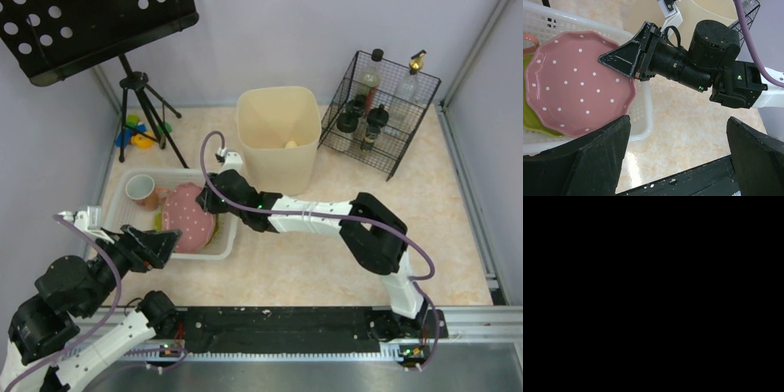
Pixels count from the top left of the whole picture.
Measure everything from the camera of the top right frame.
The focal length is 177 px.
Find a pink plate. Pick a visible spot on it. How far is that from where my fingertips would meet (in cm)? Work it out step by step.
Where the fingertips would meet: pixel (676, 121), depth ≈ 14.9 cm
Pink plate: pixel (579, 90), depth ≈ 33.0 cm
Forward = object depth − fingertip depth = 33.0 − 14.9 = 18.1 cm
Right of the fingertips ≈ -18.4 cm
Down from the fingertips ≈ -3.4 cm
Total distance = √(forward² + right² + down²) = √(18.1² + (-18.4)² + (-3.4)²) = 26.0 cm
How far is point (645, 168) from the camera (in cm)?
43.4
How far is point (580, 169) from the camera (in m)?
0.073
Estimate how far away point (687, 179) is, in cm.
48.7
